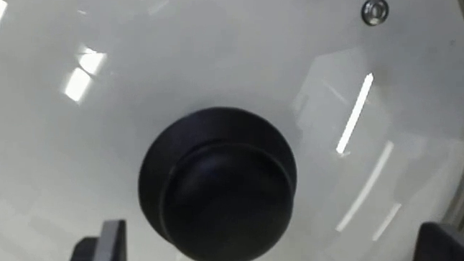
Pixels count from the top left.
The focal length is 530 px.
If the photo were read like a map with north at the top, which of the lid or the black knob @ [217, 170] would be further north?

the lid

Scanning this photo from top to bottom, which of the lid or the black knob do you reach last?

the black knob

